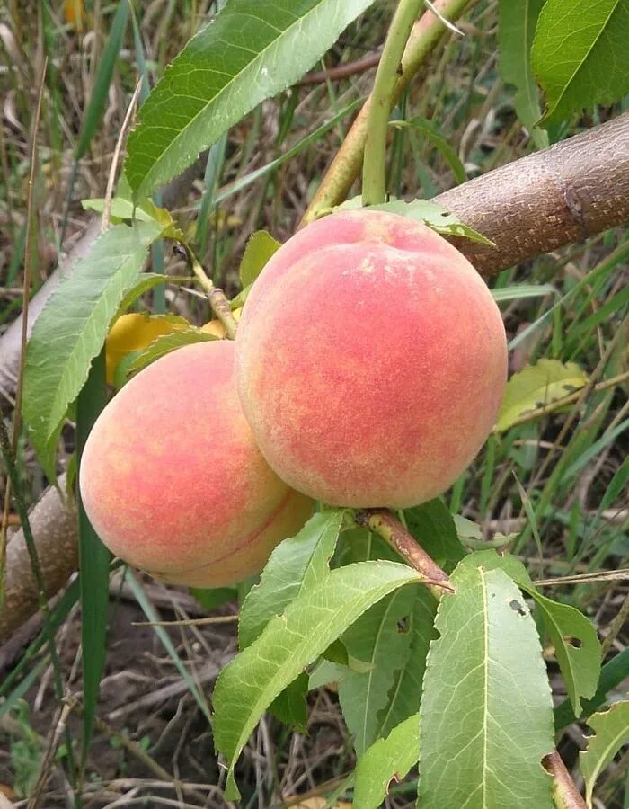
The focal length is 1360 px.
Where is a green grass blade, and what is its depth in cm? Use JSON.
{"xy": [91, 564], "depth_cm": 38.8}
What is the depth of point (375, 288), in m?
0.303
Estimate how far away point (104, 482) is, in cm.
33.6
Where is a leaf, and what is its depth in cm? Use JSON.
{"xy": [78, 330], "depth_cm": 37.2}
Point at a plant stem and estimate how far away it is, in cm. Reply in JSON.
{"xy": [405, 546], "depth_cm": 31.0}
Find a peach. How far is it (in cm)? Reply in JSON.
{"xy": [371, 361], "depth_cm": 29.9}
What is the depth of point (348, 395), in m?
0.300
